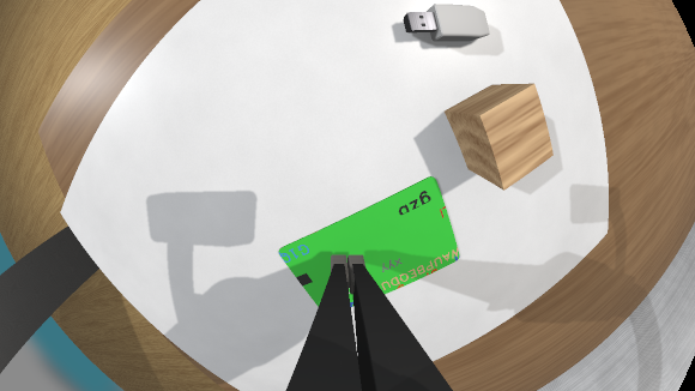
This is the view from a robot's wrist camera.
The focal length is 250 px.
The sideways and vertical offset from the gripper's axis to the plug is 4 cm to the right and 11 cm up.
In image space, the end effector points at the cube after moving up.
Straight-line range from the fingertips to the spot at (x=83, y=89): 19 cm.
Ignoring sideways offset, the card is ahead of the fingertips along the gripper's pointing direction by 1 cm.
